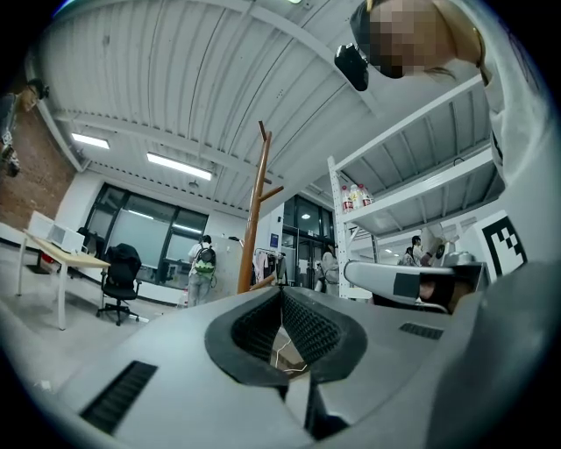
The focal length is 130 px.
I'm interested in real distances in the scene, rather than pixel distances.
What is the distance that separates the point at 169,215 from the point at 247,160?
2.763m

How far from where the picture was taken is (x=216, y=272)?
2677 millimetres

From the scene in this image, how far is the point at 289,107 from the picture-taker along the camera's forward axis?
1342mm

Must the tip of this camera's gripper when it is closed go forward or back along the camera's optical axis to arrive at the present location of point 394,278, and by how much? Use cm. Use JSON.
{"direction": "back", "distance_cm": 2.5}

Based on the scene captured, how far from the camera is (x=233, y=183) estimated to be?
280.4 centimetres

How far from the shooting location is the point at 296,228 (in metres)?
5.129

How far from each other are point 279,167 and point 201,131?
4.597 ft

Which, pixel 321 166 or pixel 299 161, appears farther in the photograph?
pixel 299 161

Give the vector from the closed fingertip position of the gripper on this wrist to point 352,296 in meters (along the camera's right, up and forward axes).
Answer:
(0.354, -0.311, 0.458)

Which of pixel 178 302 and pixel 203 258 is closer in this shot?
pixel 203 258

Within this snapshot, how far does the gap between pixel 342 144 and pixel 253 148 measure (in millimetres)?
1377

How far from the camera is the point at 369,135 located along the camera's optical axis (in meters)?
1.457

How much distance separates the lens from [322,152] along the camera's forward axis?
1.918 meters

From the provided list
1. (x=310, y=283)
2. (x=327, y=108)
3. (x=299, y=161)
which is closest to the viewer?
(x=327, y=108)

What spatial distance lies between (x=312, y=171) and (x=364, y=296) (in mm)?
1923

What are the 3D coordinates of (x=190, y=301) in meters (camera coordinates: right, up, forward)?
(-1.530, -1.320, 1.826)

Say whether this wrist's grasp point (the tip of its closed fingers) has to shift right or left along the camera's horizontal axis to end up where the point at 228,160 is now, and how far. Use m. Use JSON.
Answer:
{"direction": "left", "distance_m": 0.862}

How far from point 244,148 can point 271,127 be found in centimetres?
56.8

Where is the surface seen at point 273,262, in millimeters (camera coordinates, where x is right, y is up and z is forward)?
(-180, -1086, 3640)

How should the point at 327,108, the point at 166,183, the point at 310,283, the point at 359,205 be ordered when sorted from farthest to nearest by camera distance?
the point at 310,283 → the point at 166,183 → the point at 327,108 → the point at 359,205

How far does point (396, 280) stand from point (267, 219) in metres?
4.278

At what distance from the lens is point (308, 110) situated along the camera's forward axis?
1353 millimetres

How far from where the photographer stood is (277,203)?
9.792ft

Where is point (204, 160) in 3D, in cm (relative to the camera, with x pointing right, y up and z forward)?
(-141.2, 118.2, 215.0)

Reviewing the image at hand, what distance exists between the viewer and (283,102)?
4.211 feet

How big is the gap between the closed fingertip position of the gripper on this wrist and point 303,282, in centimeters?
502.5

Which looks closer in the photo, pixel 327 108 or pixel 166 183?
pixel 327 108
